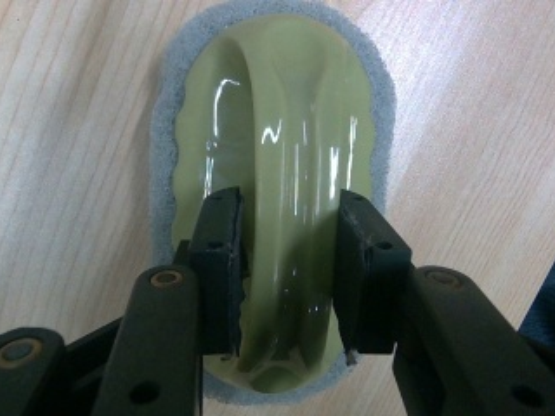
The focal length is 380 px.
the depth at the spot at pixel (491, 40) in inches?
approx. 6.0 in

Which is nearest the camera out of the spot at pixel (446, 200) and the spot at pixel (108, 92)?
the spot at pixel (108, 92)

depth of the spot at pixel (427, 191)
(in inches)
approx. 6.1 in

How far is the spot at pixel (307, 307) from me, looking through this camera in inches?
approx. 3.6 in

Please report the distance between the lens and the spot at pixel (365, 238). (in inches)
approx. 3.1 in

